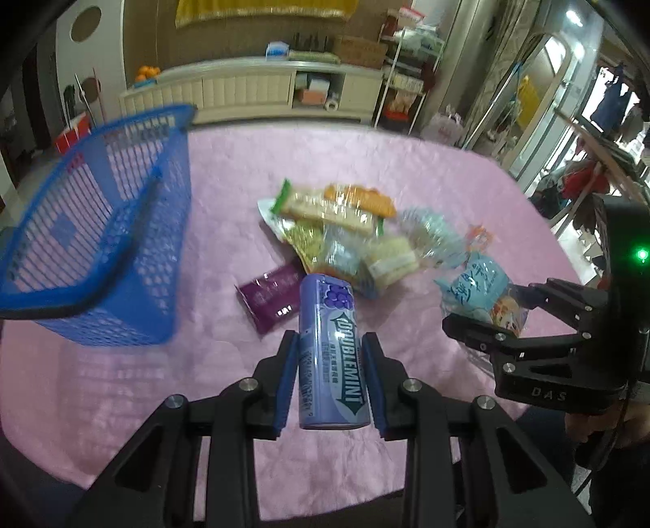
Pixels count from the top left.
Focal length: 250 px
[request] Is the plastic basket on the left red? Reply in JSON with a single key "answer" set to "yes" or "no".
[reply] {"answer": "no"}
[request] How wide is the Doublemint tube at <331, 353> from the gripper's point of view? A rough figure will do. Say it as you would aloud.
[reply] Twenty-seven millimetres.
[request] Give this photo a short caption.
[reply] Robot gripper reaching over a pink-covered table
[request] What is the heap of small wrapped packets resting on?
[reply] The table with the pink cover
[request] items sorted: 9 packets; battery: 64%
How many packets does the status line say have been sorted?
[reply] The status line says 9 packets have been sorted.
